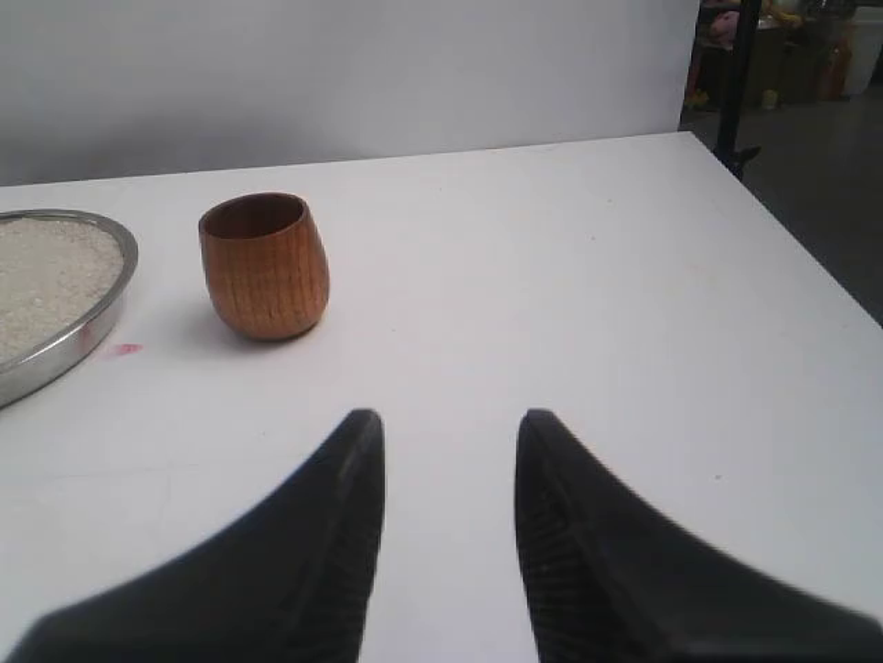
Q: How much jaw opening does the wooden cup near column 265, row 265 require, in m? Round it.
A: Probably around 0.07 meters.
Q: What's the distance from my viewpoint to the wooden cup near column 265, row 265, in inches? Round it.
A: The wooden cup near column 265, row 265 sits about 16 inches away.
